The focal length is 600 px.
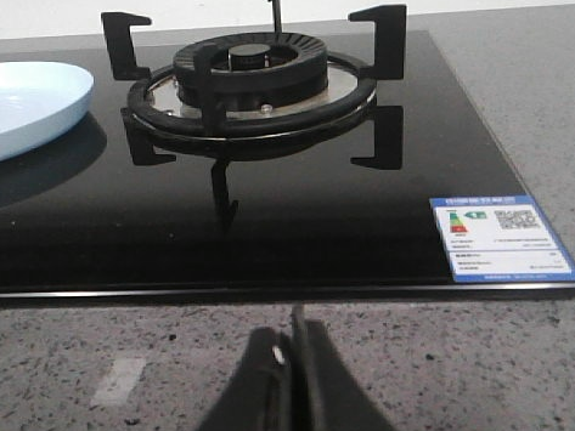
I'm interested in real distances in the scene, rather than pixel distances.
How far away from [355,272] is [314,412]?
0.527ft

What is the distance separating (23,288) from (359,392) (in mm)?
199

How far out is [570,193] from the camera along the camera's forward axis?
0.299 metres

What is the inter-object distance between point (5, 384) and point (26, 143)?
194 mm

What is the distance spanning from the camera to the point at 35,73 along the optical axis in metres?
0.466

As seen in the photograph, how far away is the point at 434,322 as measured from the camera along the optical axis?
0.222 meters

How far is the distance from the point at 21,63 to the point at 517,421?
0.444 metres

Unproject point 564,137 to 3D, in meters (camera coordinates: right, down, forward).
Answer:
(0.163, -0.046, 0.358)

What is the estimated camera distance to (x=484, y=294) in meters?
0.229

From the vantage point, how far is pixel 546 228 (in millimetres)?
258

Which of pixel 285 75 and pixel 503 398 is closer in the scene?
pixel 503 398

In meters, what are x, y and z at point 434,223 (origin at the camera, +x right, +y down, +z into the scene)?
(0.065, 0.004, 0.268)

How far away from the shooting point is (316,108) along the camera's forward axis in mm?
377

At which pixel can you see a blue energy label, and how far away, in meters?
[500,237], 0.256 meters

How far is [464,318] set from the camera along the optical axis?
22.3 centimetres

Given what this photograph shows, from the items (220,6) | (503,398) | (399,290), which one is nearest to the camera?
(503,398)

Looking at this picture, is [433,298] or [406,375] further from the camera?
[433,298]

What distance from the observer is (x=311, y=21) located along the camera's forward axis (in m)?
0.682
